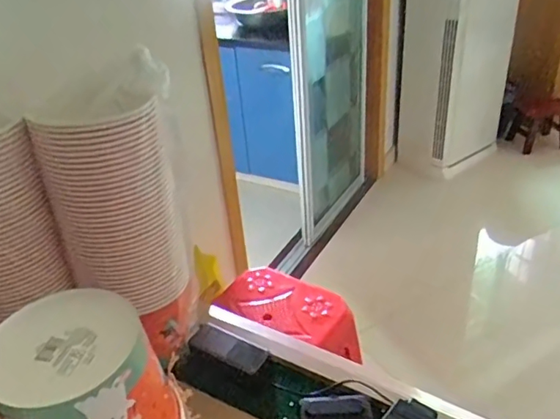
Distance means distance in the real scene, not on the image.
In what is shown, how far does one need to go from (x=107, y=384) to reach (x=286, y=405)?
0.415 m

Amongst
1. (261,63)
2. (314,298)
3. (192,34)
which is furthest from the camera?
(261,63)

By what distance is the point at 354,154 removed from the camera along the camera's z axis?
8.711ft

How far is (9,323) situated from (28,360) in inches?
1.63

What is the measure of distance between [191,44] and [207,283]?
2.061 ft

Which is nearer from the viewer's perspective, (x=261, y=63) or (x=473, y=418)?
(x=473, y=418)

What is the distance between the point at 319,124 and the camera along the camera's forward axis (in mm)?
2368

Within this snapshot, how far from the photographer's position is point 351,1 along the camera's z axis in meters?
2.599

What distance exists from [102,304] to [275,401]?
0.383 metres

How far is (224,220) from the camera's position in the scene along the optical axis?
1.599 meters

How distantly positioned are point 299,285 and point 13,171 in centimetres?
72.9

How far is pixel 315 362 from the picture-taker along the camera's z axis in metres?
0.838

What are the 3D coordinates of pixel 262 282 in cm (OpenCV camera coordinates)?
(-4.1, 17.5, 127.2)

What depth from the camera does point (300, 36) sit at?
2.157 meters

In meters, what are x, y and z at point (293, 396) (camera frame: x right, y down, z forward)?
(0.020, 0.277, 0.784)

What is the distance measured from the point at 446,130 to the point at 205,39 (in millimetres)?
1771

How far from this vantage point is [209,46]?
55.98 inches

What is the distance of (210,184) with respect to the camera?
1548mm

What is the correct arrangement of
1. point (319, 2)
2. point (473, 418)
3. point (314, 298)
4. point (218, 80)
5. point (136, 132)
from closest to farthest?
point (136, 132) < point (473, 418) < point (314, 298) < point (218, 80) < point (319, 2)

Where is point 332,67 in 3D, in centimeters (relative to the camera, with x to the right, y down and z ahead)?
(23.6, -64.1, 238.6)

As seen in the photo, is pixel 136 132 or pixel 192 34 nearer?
pixel 136 132

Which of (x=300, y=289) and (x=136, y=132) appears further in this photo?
(x=300, y=289)

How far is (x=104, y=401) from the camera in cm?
41.4
